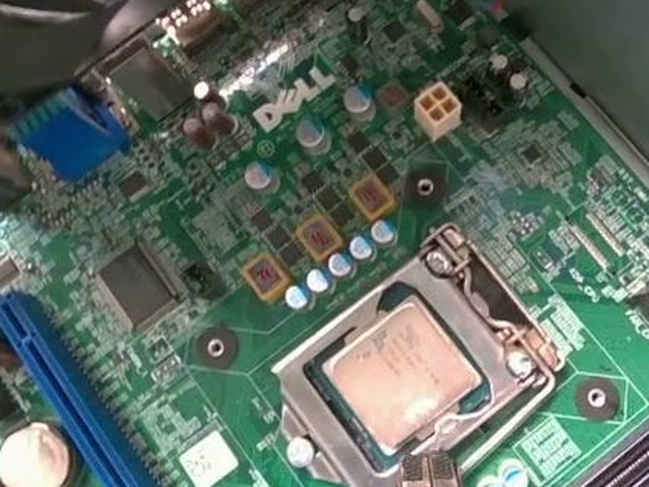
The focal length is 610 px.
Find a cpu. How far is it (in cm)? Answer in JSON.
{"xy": [401, 373], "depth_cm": 16.4}
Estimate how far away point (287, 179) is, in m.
0.179
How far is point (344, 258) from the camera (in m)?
0.167
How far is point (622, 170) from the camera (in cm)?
17.6
